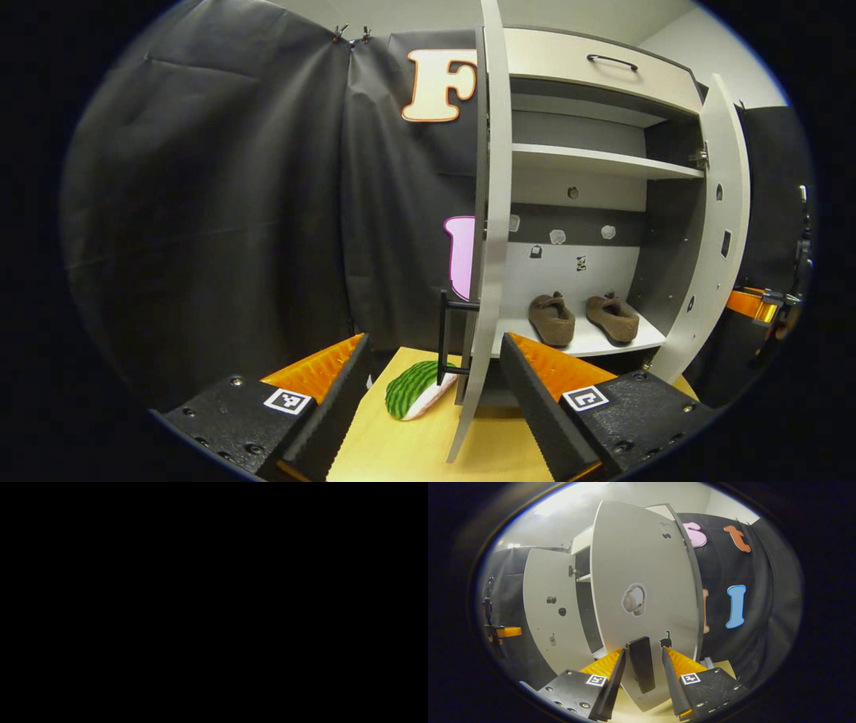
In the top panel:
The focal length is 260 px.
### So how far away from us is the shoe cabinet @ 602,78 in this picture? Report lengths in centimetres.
28.7cm.

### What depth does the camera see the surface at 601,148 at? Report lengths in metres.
0.551m.

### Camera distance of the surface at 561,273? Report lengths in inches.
25.8in.

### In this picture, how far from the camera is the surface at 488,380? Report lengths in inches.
22.2in.

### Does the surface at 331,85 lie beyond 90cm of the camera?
No.

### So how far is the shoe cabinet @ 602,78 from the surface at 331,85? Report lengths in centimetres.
70.9cm.

